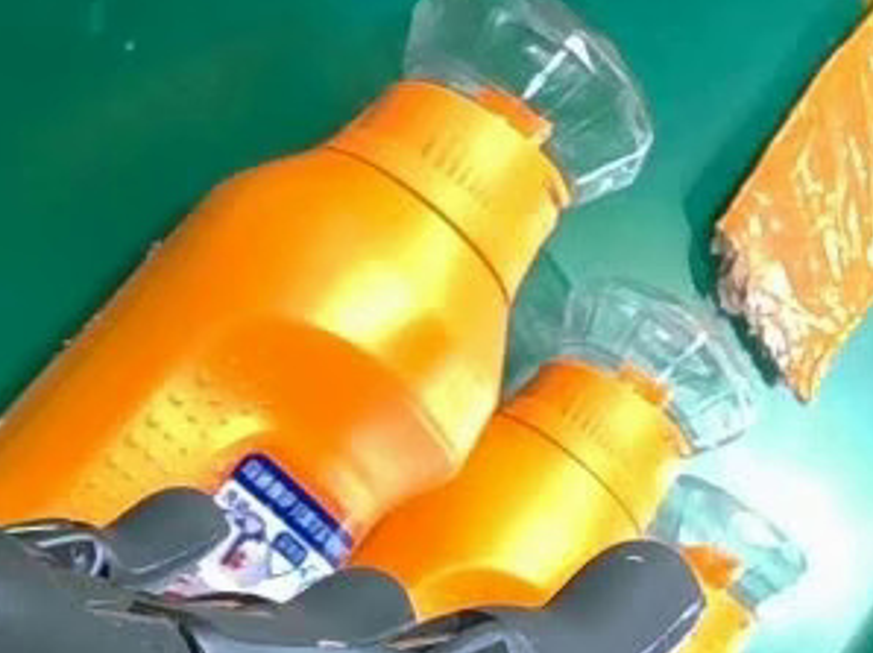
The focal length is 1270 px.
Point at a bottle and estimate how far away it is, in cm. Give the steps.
Pixel: (285, 370)
Edge pixels: (200, 208), (465, 452)
Span in pixels = sqrt((465 - 200)**2 + (452 - 208)**2) = 360 px
True span ~ 7.3 cm
Depth = focal length * true span / span in pixels = 1270 * 7.3 / 360 = 25.8 cm
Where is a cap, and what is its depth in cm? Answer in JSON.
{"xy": [499, 39], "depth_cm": 27.8}
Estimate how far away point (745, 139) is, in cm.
42.8
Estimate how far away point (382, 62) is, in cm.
31.2
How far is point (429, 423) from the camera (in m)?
0.25
